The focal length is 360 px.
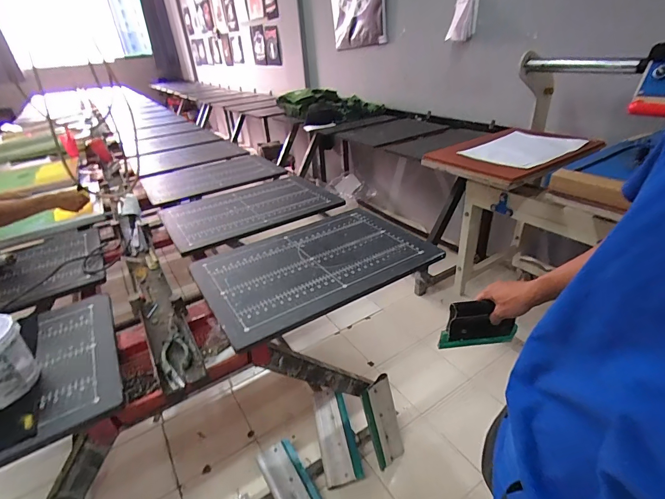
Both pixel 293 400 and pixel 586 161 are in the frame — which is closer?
pixel 586 161

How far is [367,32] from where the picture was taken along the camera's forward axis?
2.528 meters

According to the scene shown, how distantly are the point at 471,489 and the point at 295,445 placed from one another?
68.3 cm

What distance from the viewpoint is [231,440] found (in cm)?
153.9

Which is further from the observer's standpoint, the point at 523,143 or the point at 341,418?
the point at 523,143

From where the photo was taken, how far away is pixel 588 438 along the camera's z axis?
0.298 m

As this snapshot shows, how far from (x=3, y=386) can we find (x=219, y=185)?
1191 millimetres

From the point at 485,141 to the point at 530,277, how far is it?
1115 millimetres

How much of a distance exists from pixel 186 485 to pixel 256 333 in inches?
40.87

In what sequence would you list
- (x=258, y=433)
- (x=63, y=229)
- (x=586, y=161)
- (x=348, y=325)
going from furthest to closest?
(x=348, y=325)
(x=258, y=433)
(x=63, y=229)
(x=586, y=161)

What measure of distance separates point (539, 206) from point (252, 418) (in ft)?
4.912

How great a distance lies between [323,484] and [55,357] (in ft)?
3.182

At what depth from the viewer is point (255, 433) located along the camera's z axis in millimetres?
1533

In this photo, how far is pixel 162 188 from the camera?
1.755 metres

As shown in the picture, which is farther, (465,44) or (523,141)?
(465,44)

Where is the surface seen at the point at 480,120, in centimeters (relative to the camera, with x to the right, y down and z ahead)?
(87.8, -76.8, 212.4)

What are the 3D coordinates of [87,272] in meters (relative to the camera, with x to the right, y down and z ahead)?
(-0.706, 0.066, 1.030)

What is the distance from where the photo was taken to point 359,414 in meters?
1.484

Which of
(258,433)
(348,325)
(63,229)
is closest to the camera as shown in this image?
(63,229)

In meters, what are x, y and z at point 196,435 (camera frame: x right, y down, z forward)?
(-0.598, 0.816, 1.570)

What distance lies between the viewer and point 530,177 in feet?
4.133

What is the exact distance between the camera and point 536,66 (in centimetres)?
154.7

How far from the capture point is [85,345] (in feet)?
2.479
